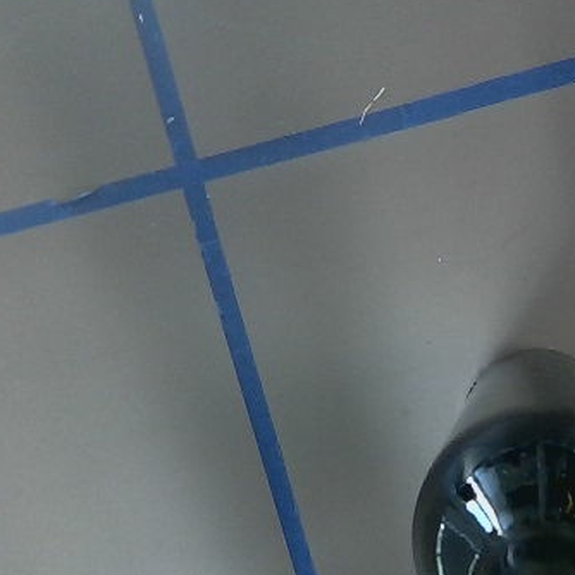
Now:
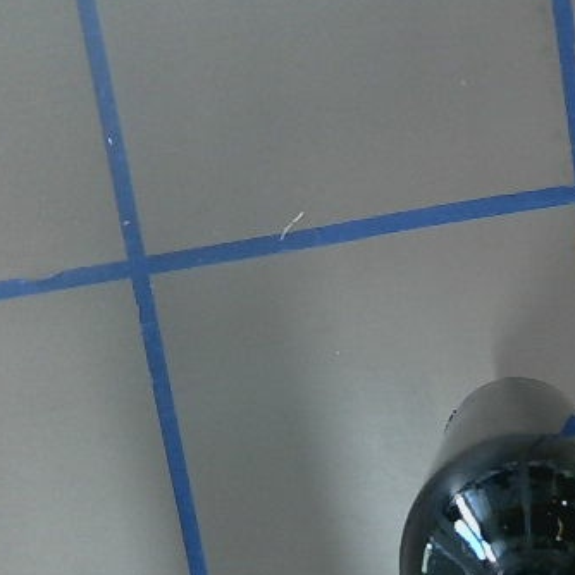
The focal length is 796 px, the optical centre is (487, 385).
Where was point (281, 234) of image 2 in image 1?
[360, 118]
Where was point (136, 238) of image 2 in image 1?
[185, 138]
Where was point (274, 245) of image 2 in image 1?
[353, 131]
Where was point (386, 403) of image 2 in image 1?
[503, 317]
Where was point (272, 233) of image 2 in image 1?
[349, 117]
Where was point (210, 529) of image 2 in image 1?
[304, 483]
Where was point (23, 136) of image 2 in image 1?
[34, 23]
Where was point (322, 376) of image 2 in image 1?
[423, 289]
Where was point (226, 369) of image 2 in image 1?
[307, 291]
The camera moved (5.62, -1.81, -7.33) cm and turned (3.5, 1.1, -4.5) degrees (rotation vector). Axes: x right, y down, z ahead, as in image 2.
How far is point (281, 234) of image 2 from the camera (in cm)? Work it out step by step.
In image 1: (360, 118)
Lens distortion: small
Without the rotation = (360, 118) rotated by (-3.5, -1.1, 4.5) degrees = (366, 161)
Parallax in x = 366 - 281 = 85 px
Pixels from centre = 366 - 487 = -121 px
Depth = (focal length * move right - pixels from centre * move ahead) / parallax = (796 * 5.62 - (-121) * (-7.33)) / 85 = (4473.52 - 886.93) / 85 = 3586.59 / 85 = 42.2 cm
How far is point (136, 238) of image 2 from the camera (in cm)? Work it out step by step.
In image 1: (185, 138)
Lens distortion: small
Without the rotation = (185, 138) rotated by (-3.5, -1.1, 4.5) degrees = (191, 166)
Parallax in y = 166 - 238 = -72 px
Pixels from centre = 166 - 385 = -219 px
Depth = (focal length * move down - pixels from centre * move ahead) / parallax = (796 * (-1.81) - (-219) * (-7.33)) / (-72) = (-1440.76 - 1605.27) / (-72) = -3046.03 / (-72) = 42.3 cm
